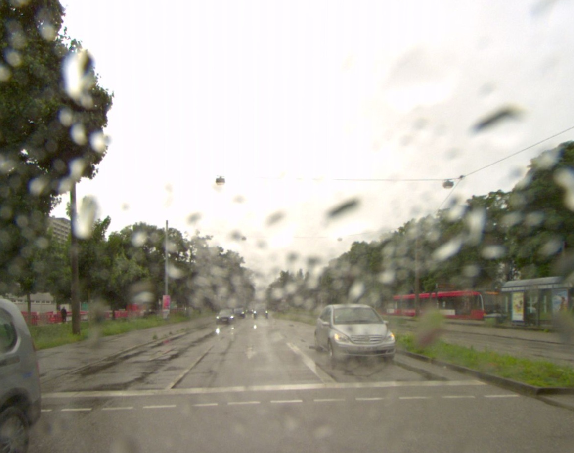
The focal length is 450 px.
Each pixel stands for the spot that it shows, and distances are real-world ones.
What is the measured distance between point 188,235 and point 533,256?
42.2 metres

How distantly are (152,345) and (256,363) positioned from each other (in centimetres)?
928

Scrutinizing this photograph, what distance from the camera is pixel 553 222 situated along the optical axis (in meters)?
49.8

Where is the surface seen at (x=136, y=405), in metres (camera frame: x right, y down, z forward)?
(-2.76, 3.23, 7.54)

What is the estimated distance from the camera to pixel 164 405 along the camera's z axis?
7504 millimetres

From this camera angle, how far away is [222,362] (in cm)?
1300

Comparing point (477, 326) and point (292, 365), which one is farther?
point (477, 326)

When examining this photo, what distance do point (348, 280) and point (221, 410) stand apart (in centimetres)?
6177

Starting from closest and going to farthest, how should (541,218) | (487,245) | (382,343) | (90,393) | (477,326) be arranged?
(90,393) < (382,343) < (477,326) < (541,218) < (487,245)

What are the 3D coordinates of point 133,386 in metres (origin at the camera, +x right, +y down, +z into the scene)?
(-3.52, 3.59, 9.48)

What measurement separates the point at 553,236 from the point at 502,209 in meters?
23.4

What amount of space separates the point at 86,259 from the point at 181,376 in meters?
14.9

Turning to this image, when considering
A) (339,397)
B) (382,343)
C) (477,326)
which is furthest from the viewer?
(477,326)

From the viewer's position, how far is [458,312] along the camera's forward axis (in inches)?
1992

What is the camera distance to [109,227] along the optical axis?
84.5ft

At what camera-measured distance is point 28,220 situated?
12.7m

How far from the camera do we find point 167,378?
34.7ft

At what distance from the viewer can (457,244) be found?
225 ft

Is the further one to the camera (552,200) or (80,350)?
(552,200)

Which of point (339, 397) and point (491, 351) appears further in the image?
point (491, 351)

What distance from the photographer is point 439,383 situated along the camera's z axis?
9.45 m

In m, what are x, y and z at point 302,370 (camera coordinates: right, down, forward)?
(0.38, 3.75, 11.35)

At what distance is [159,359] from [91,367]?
2328 mm
